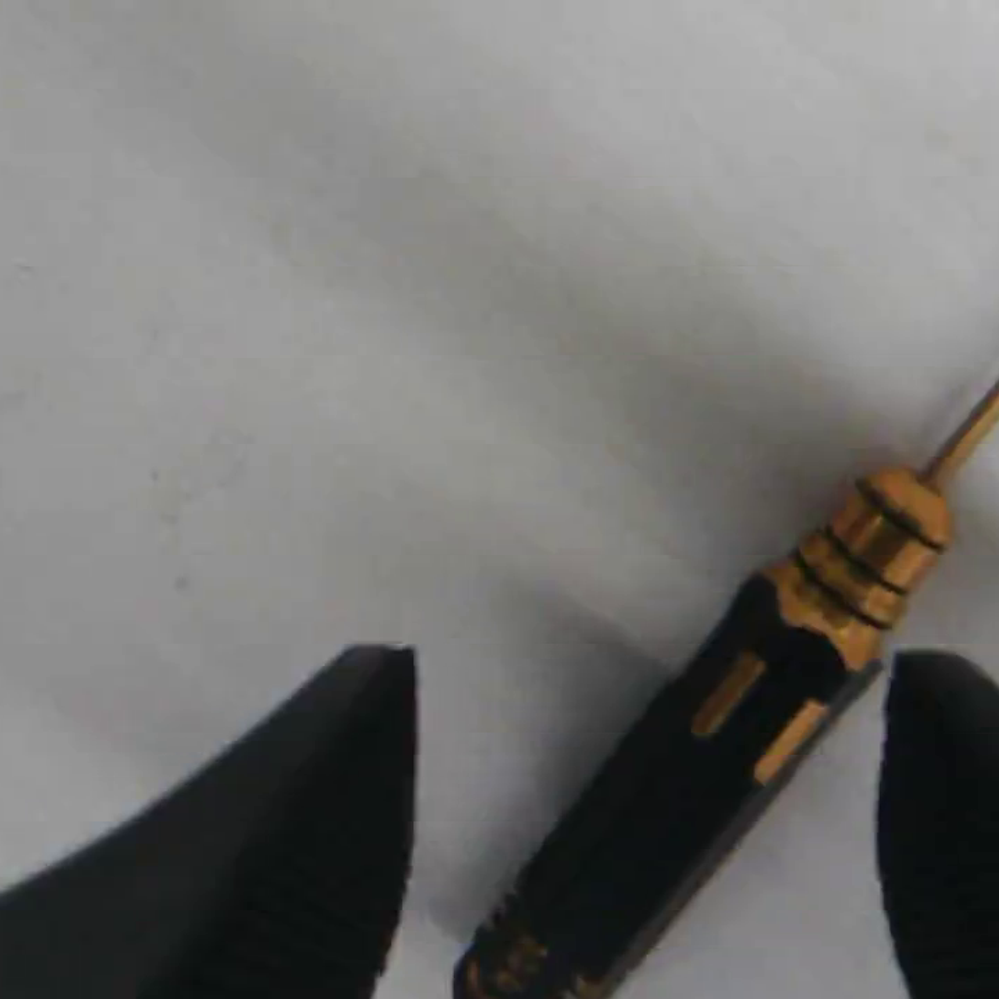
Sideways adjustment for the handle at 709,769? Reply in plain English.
My estimate is 0.3 in to the right.
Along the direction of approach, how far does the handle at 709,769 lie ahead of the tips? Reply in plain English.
Roughly 0.7 in.
